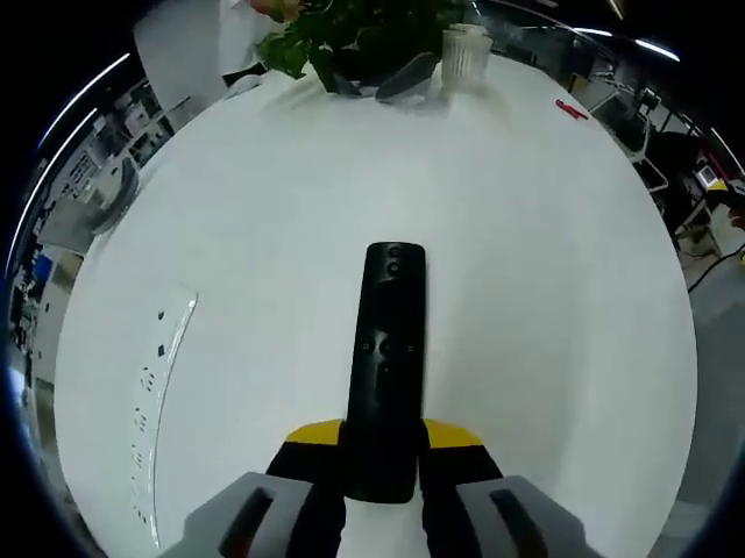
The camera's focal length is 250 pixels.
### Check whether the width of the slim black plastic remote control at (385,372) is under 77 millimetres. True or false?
true

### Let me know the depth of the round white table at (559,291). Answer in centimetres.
15.3 centimetres

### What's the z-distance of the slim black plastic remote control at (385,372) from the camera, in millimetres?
117 millimetres

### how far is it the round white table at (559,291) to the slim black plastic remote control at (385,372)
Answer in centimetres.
14.3 centimetres

